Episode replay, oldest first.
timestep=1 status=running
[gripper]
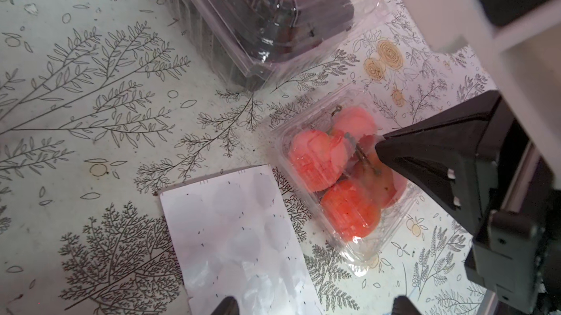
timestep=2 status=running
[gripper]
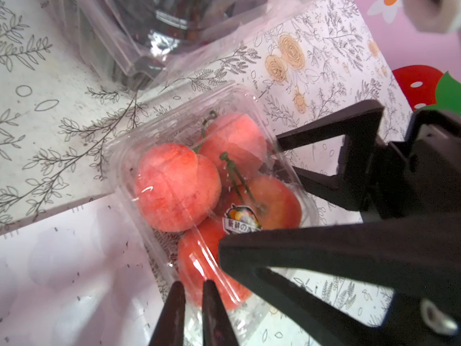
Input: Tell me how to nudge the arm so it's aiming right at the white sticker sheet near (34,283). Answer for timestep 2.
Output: 66 mm to the left, 2 mm up
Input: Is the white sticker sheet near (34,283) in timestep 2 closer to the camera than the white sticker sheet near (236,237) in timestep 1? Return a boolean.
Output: true
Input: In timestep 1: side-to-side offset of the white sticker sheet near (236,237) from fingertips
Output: 52 mm to the left
